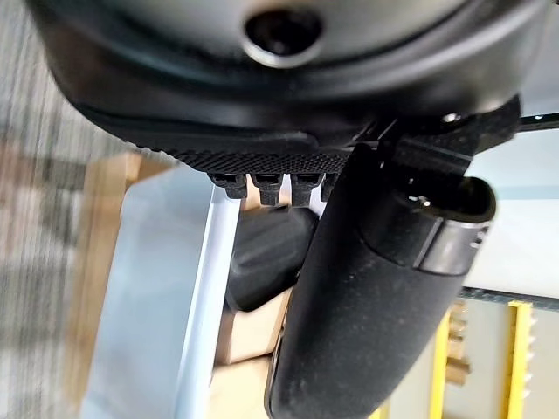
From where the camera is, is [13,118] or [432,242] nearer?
[432,242]

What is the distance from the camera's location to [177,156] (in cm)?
8.1

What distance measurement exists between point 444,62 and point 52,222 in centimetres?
68.6

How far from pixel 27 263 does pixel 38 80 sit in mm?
342

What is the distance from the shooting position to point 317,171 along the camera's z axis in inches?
4.08

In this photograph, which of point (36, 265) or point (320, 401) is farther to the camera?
point (36, 265)

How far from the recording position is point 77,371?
0.510 m

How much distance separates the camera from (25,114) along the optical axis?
477 mm

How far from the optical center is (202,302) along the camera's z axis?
0.833 feet

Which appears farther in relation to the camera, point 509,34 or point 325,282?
point 325,282

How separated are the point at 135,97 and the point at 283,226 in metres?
0.408

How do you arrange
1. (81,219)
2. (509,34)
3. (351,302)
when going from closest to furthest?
(509,34)
(351,302)
(81,219)

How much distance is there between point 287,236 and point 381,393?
398 mm

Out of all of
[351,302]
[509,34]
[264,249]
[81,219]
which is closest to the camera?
[509,34]

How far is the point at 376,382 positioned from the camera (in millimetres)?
67

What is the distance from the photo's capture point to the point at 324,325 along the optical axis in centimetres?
6.4

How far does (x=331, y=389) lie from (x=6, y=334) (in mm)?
679

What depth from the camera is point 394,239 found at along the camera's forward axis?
51mm

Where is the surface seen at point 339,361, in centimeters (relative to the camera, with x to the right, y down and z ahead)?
(1.2, 3.5, 6.6)

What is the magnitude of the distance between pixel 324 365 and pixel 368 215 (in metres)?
0.041

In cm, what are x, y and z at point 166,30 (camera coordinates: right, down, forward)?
(-1.9, -2.9, 4.0)

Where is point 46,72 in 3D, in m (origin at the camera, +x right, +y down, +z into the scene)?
(-0.469, -0.285, 0.499)

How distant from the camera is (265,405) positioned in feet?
0.293
